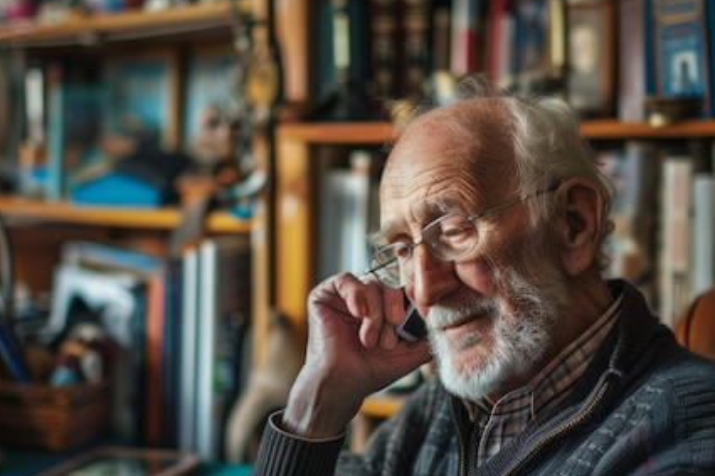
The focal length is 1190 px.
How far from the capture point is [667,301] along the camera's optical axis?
6.86 feet

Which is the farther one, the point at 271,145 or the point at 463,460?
the point at 271,145

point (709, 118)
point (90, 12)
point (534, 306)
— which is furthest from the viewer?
point (90, 12)

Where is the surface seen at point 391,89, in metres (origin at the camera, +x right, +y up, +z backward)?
(0.06, 0.29, -2.31)

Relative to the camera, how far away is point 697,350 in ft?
5.40

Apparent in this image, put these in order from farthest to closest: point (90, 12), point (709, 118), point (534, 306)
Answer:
point (90, 12) → point (709, 118) → point (534, 306)

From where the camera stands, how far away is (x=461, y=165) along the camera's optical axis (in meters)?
1.51

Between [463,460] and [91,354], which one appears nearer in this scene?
[463,460]

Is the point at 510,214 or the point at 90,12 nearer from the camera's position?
the point at 510,214

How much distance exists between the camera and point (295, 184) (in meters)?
2.26

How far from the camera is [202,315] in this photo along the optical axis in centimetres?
228

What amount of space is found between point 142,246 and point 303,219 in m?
0.76

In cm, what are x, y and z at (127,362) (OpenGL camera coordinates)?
(-44, -24, -229)

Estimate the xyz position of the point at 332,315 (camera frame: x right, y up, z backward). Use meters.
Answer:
(-0.03, -0.11, -1.62)

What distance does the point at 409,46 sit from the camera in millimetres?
2332

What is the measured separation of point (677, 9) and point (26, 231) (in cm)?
159

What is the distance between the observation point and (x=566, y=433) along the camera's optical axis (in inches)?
54.9

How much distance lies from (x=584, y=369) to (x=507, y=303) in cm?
12

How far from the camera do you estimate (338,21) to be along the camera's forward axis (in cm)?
224

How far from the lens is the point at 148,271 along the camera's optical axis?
8.09 ft

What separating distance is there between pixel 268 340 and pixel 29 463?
1.58 ft

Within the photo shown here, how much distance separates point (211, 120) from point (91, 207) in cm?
33

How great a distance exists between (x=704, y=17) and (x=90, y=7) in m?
1.34
